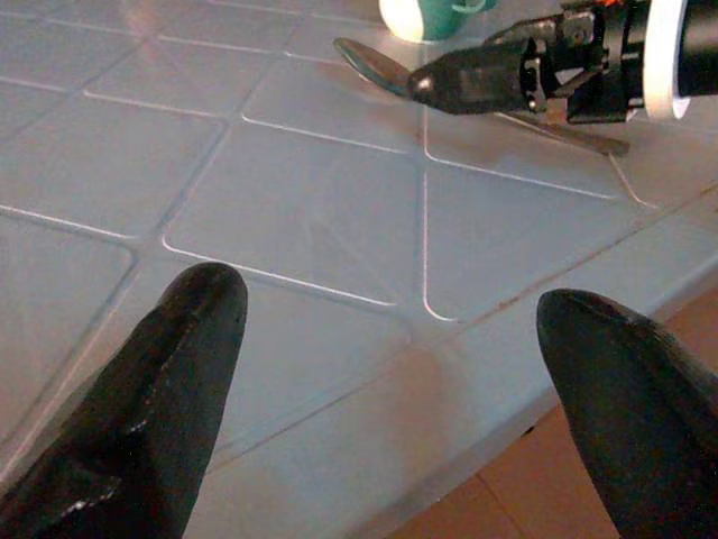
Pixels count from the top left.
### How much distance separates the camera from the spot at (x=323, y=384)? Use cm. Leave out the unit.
13.7

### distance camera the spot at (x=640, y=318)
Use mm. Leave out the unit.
78

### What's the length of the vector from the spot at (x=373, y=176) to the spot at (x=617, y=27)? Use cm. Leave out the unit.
12.0

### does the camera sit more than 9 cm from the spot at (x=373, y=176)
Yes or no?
yes

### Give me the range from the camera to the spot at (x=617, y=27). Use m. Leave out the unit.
0.187

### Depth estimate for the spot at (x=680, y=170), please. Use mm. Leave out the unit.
240

